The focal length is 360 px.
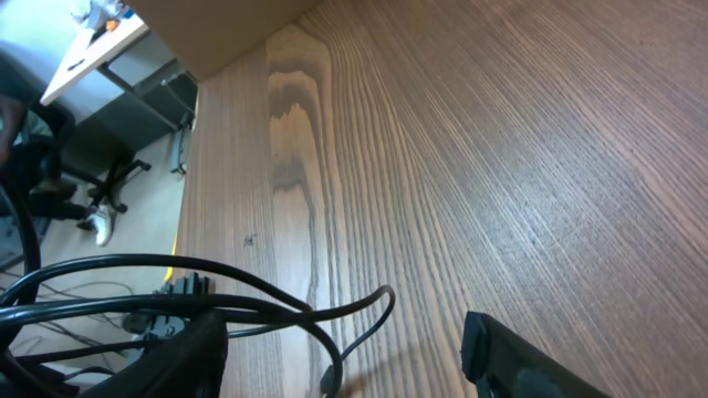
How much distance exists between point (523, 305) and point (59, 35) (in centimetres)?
256.0

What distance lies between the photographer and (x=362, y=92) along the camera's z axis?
0.394 m

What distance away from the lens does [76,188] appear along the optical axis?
246.0 cm

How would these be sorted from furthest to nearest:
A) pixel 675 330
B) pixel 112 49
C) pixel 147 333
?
pixel 112 49 → pixel 147 333 → pixel 675 330

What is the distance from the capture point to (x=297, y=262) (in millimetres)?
319

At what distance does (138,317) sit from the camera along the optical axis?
0.346 m

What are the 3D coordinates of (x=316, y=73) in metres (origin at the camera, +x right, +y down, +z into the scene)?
(-0.042, -0.159, 0.457)

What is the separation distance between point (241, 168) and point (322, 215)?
0.507 feet

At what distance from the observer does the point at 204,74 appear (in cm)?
60.9

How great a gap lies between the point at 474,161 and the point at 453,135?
0.035 metres

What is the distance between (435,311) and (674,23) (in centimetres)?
27.4

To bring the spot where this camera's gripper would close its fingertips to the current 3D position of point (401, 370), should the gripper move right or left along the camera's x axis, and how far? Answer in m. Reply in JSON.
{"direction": "right", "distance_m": 0.033}

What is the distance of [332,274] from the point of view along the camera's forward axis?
0.295 meters

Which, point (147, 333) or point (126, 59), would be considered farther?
point (126, 59)

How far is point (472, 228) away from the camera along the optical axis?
0.257m

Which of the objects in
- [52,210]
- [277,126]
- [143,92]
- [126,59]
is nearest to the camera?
[277,126]

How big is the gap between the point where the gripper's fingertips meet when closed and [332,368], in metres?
0.177

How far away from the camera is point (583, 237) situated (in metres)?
0.221

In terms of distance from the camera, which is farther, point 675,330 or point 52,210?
point 52,210

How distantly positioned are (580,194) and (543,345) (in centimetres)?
10.1

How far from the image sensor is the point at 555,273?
218 mm

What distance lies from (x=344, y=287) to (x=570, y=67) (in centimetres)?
25.2

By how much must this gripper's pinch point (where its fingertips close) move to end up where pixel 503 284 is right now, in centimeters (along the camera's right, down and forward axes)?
(9.8, 2.1, 13.4)

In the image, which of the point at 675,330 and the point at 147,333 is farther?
the point at 147,333

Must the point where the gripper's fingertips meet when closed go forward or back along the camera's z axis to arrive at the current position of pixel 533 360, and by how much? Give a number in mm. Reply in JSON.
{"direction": "back", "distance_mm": 28}

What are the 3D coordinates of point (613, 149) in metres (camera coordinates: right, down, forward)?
(0.176, -0.032, 0.238)

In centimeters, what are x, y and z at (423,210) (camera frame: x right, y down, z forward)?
(5.8, 1.0, 28.4)
